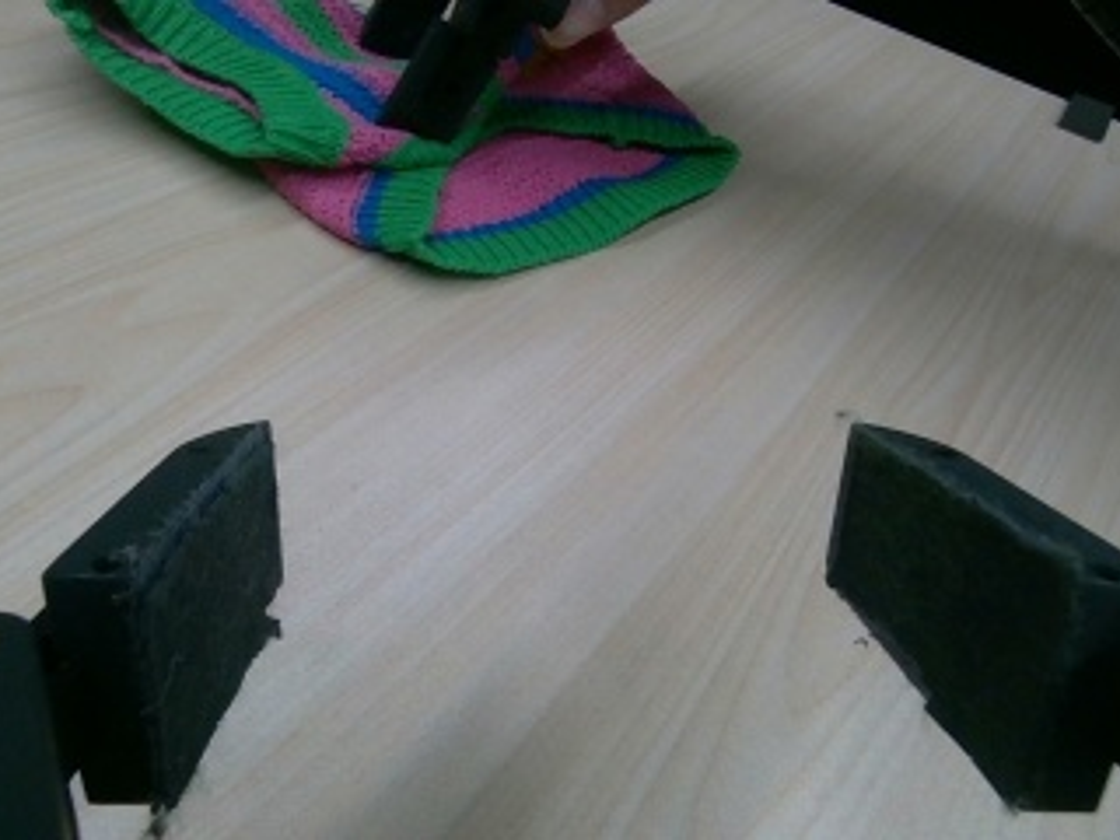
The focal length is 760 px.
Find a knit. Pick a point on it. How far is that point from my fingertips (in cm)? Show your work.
Where the fingertips would meet: at (555, 470), depth ≈ 11.4 cm
Knit: at (586, 152), depth ≈ 27.7 cm
Ahead = object depth − fingertip depth = 27.7 − 11.4 = 16.3 cm
Right of the fingertips ≈ 2.5 cm
Down from the fingertips ≈ -10.5 cm
Distance = √(ahead² + right² + down²) = √(16.3² + 2.5² + (-10.5)²) = 19.5 cm
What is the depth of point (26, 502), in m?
0.162
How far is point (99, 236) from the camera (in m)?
0.218
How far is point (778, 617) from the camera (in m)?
0.169
